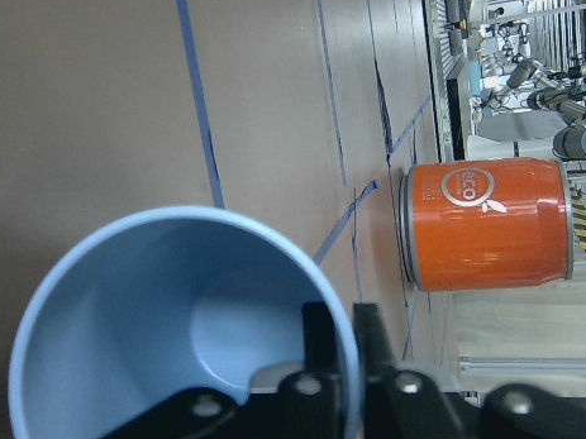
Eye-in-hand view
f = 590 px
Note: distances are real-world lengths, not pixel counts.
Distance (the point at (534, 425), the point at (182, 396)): 6 cm
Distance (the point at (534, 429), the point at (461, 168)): 71 cm
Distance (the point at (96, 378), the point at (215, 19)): 19 cm
